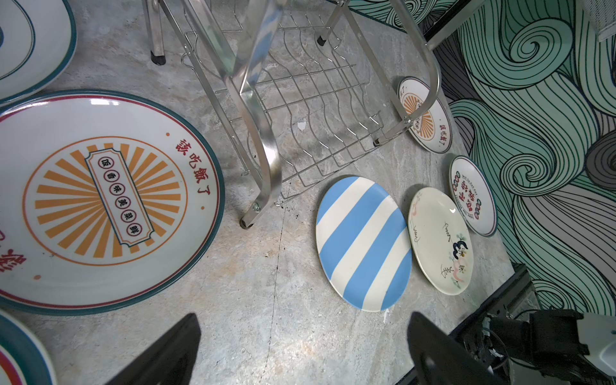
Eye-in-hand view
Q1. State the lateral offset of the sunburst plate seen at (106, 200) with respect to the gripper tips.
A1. 19.3cm left

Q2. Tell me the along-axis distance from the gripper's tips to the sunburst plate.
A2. 13.2cm

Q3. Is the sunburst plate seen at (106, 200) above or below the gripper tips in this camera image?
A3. above

